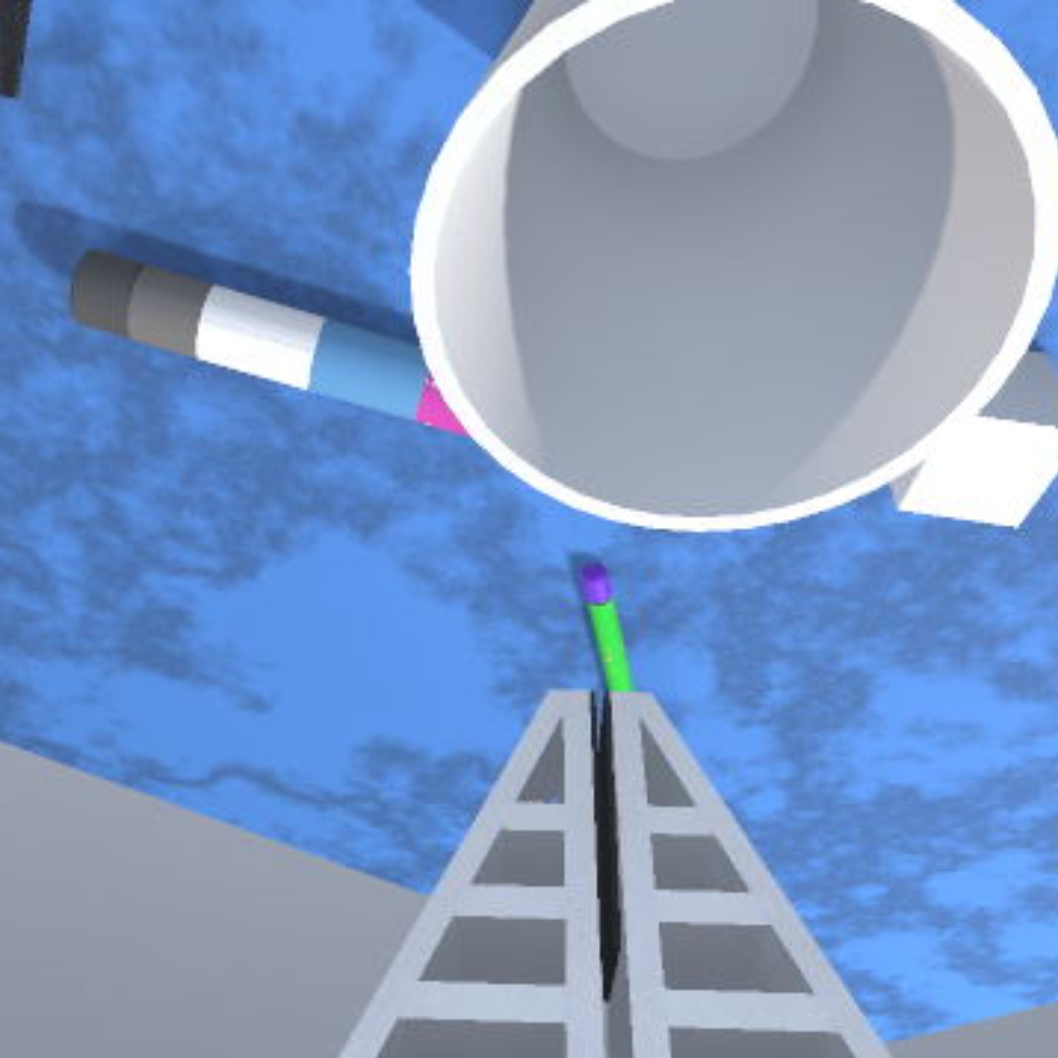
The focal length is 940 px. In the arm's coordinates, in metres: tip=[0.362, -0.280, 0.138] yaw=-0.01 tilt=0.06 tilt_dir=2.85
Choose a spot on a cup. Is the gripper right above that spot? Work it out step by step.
Cup: pixel (734, 249)
Going straight down, the gripper lands at: (603, 494)
Gap right in the image: about 0.023 m
Gap up in the image: about 0.007 m
Image right, in the arm's axes = (cos(yaw), sin(yaw)) = (cos(-0.01), sin(-0.01)) = (1.000, -0.010)
Image up, in the arm's axes = (-sin(yaw), cos(yaw)) = (0.010, 1.000)
Move = gap right * image right + gap up * image up = 0.023 * (1.000, -0.010) + 0.007 * (0.010, 1.000) = (0.023, 0.007) m
Target = tip + move = (0.362, -0.280) + (0.023, 0.007) = (0.385, -0.273) m
Length of the move = sqrt(0.023^2 + 0.007^2) = 0.024 m
Lined up (within 0.02 m)? 0.024 >= 0.02, so no
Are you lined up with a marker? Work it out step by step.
Marker: pixel (258, 338)
Going straight down, the gripper lands at: (603, 494)
Gap right in the image: about -0.084 m
Gap up in the image: about -0.031 m (as if seen from straight overhead; perspective puts the point's pixel above the landing spot)
Image right, in the arm's axes = (cos(yaw), sin(yaw)) = (cos(-0.01), sin(-0.01)) = (1.000, -0.010)
Image up, in the arm's axes = (-sin(yaw), cos(yaw)) = (0.010, 1.000)
Move = gap right * image right + gap up * image up = -0.084 * (1.000, -0.010) + (-0.031) * (0.010, 1.000) = (-0.084, -0.030) m
Target = tip + move = (0.362, -0.280) + (-0.084, -0.030) = (0.278, -0.310) m
Length of the move = sqrt((-0.084)^2 + (-0.030)^2) = 0.089 m
Lined up (within 0.02 m)? 0.089 >= 0.02, so no
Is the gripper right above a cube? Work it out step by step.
Cube: pixel (1000, 453)
Going straight down, the gripper lands at: (603, 494)
Gap right in the image: about 0.091 m
Gap up in the image: about -0.044 m (as if seen from straight overhead; perspective puts the point's pixel above the landing spot)
Image right, in the arm's axes = (cos(yaw), sin(yaw)) = (cos(-0.01), sin(-0.01)) = (1.000, -0.010)
Image up, in the arm's axes = (-sin(yaw), cos(yaw)) = (0.010, 1.000)
Move = gap right * image right + gap up * image up = 0.091 * (1.000, -0.010) + (-0.044) * (0.010, 1.000) = (0.091, -0.045) m
Target = tip + move = (0.362, -0.280) + (0.091, -0.045) = (0.453, -0.325) m
Length of the move = sqrt(0.091^2 + (-0.045)^2) = 0.102 m
Lined up (within 0.02 m)? 0.102 >= 0.02, so no
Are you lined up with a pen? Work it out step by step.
Pen: pixel (607, 628)
Going straight down, the gripper lands at: (603, 494)
Gap right in the image: about 0.007 m
Gap up in the image: about -0.143 m
Image right, in the arm's axes = (cos(yaw), sin(yaw)) = (cos(-0.01), sin(-0.01)) = (1.000, -0.010)
Image up, in the arm's axes = (-sin(yaw), cos(yaw)) = (0.010, 1.000)
Move = gap right * image right + gap up * image up = 0.007 * (1.000, -0.010) + (-0.143) * (0.010, 1.000) = (0.006, -0.143) m
Target = tip + move = (0.362, -0.280) + (0.006, -0.143) = (0.368, -0.423) m
Length of the move = sqrt(0.006^2 + (-0.143)^2) = 0.143 m
Lined up (within 0.02 m)? 0.143 >= 0.02, so no
